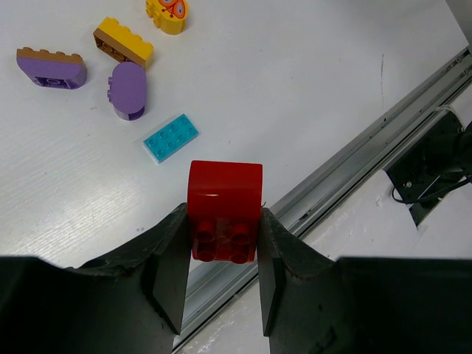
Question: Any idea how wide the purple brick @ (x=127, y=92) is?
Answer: 4.3 cm

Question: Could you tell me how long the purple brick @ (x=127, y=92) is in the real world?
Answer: 6.7 cm

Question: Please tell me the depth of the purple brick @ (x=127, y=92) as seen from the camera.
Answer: 33.8 cm

